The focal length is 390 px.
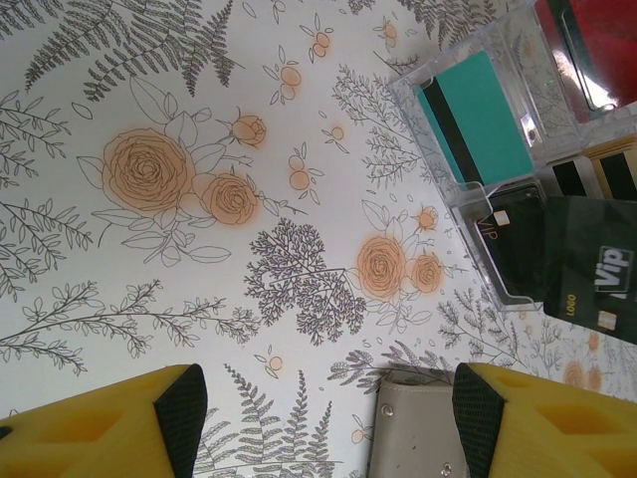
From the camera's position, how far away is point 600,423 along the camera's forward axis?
0.065m

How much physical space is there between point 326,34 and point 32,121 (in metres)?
0.169

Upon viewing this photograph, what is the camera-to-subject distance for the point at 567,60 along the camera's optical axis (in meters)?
0.251

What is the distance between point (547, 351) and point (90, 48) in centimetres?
40.0

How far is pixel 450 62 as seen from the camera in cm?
25.2

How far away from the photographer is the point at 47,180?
160 millimetres

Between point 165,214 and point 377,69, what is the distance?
17.2cm

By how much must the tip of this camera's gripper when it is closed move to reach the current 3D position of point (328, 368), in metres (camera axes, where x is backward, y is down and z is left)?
(-0.132, 0.041, -0.002)

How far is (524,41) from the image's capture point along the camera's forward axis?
10.06 inches

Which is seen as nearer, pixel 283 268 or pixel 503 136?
pixel 283 268

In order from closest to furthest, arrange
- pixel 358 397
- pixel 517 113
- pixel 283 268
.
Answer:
pixel 283 268, pixel 358 397, pixel 517 113

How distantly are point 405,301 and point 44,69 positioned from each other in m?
0.229

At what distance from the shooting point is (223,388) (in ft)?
0.630

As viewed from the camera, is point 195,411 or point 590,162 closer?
point 195,411

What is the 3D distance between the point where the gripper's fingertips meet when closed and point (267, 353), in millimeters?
119

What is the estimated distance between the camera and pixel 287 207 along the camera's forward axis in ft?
0.717

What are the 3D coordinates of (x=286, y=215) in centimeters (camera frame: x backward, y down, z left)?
(-21.8, -1.3, 2.0)

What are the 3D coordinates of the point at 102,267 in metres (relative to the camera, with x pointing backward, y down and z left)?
(-0.168, 0.012, 0.096)

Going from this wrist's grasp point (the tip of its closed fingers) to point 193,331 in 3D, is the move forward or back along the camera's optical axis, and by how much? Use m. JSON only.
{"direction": "forward", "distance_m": 0.093}

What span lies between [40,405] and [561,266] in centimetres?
29.5

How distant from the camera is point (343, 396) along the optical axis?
0.751ft

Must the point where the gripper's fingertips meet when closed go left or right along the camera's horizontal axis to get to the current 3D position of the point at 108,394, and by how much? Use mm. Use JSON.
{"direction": "left", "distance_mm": 43}

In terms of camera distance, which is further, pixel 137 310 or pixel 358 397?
pixel 358 397

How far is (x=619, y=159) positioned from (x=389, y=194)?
0.147 meters

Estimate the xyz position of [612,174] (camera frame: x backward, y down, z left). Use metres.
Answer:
(-0.251, -0.042, -0.190)

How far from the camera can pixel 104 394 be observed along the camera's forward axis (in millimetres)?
74

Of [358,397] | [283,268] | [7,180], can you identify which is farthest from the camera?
[358,397]
